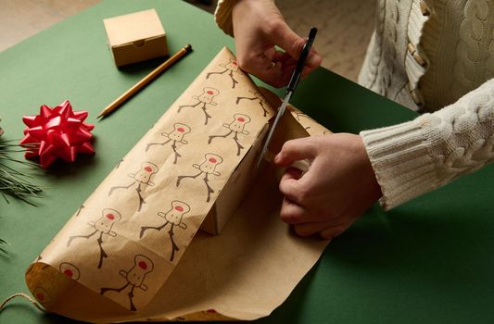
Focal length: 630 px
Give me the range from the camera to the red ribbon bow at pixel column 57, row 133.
It's about 78cm away.

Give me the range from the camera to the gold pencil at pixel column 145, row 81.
It's about 87cm away.

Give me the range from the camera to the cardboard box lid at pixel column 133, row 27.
It's about 90cm away.

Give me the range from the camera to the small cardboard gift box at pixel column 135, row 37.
It's about 88cm away.

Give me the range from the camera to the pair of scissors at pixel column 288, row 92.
It's about 80cm away.

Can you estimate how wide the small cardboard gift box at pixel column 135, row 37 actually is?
I'd estimate 8cm.

